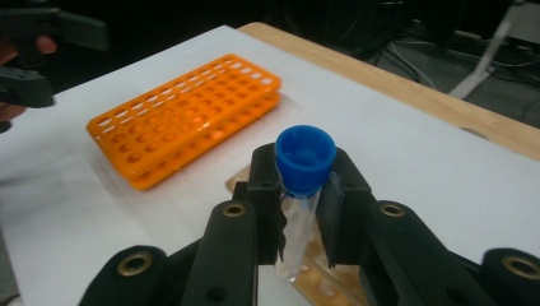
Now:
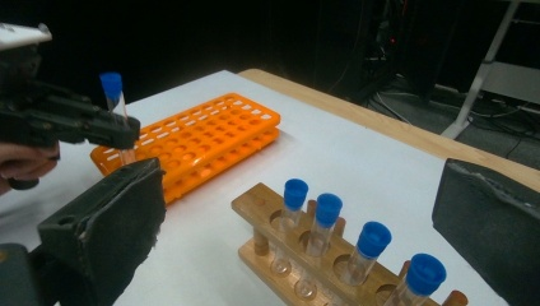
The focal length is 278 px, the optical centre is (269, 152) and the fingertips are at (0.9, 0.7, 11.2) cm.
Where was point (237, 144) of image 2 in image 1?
[236, 112]
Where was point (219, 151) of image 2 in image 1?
[218, 120]
